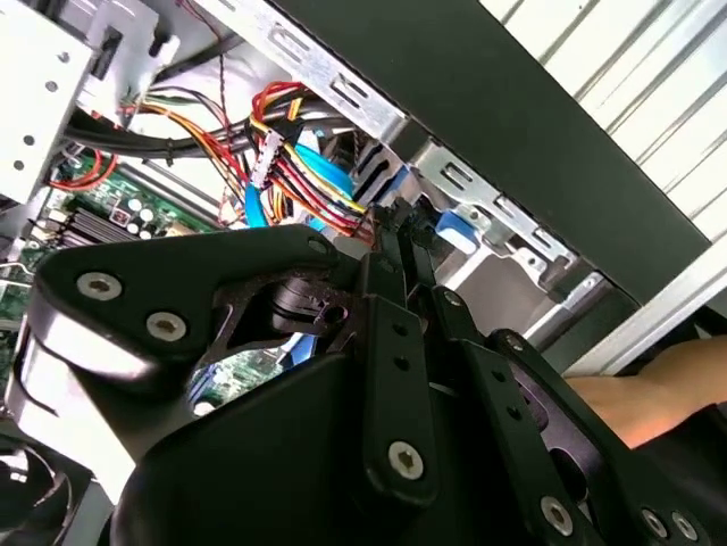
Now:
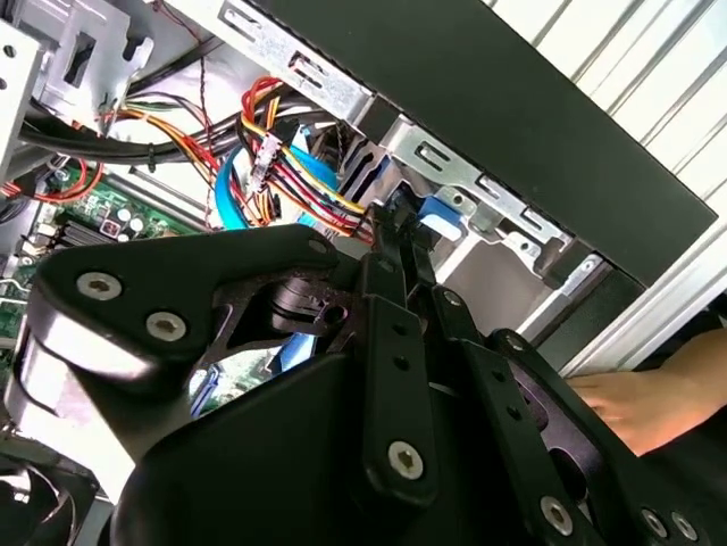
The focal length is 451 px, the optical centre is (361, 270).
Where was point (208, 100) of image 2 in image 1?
[227, 99]
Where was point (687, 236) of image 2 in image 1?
[682, 260]
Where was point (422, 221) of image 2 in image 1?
[438, 234]
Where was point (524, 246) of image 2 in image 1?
[531, 261]
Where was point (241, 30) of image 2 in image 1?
[288, 50]
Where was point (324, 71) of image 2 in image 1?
[363, 92]
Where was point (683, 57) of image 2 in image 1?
[682, 82]
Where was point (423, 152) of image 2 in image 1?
[447, 172]
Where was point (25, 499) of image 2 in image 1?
[22, 479]
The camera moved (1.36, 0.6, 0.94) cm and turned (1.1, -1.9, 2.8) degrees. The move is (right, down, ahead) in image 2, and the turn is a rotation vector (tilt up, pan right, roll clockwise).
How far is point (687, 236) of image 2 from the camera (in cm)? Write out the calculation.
Same point in image 1: (682, 260)
Lens distortion: small
Corrected for the turn = (682, 260) rotated by (-1.1, 1.9, -2.8) degrees = (704, 252)
Disparity in x = 704 - 687 = 17 px
Pixels from centre = 704 - 361 = 343 px
Depth = (focal length * move right - pixels from centre * move ahead) / disparity = (451 * 1.36 - 343 * 0.94) / 17 = (613.36 - 322.42) / 17 = 290.94 / 17 = 17.1 cm
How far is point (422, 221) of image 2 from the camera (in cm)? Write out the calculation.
Same point in image 1: (438, 234)
Lens distortion: small
Corrected for the turn = (438, 234) rotated by (-1.1, 1.9, -2.8) degrees = (452, 238)
Disparity in x = 452 - 422 = 30 px
Pixels from centre = 452 - 361 = 91 px
Depth = (focal length * move right - pixels from centre * move ahead) / disparity = (451 * 1.36 - 91 * 0.94) / 30 = (613.36 - 85.54) / 30 = 527.82 / 30 = 17.6 cm
